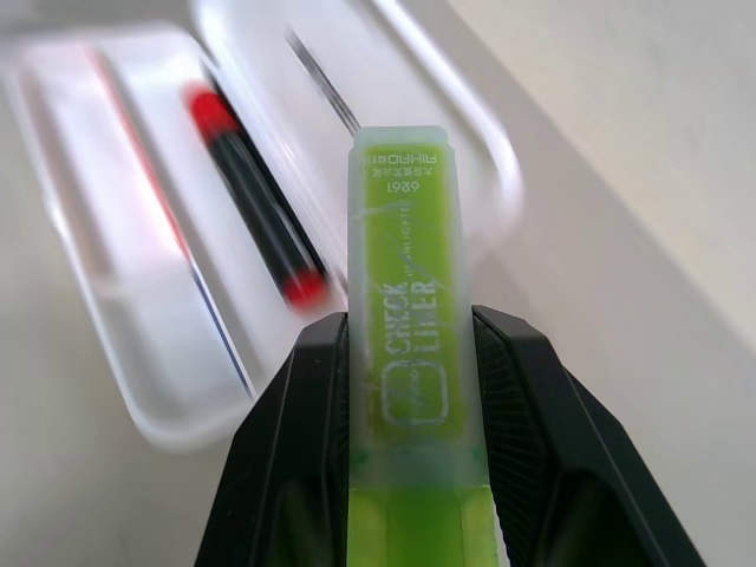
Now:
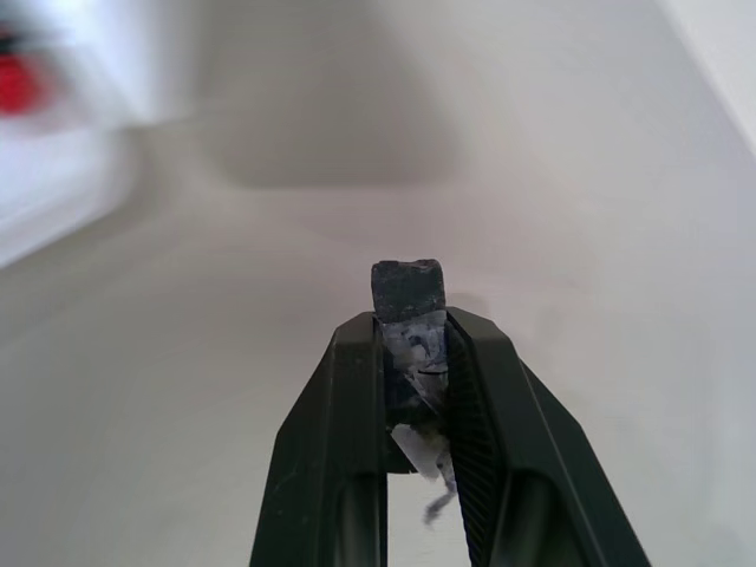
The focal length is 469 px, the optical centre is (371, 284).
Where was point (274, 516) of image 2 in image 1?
on the gripper
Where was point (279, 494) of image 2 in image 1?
on the gripper
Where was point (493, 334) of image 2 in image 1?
on the gripper
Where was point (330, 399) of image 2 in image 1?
on the gripper
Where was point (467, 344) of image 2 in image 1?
on the gripper
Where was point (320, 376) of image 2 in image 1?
on the gripper
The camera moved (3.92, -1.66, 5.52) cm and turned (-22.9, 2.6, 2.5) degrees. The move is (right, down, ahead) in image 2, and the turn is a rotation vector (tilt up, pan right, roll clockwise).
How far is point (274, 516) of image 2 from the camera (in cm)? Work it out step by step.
In image 1: it moves with the camera, so can't triangulate
Depth ≈ 5.6 cm
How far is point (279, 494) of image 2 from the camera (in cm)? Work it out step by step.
In image 1: it moves with the camera, so can't triangulate
Depth ≈ 5.8 cm
